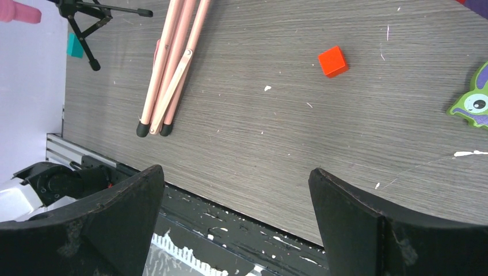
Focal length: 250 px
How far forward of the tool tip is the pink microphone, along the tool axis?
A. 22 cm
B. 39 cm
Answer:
A
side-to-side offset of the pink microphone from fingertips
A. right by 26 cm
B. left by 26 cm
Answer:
B
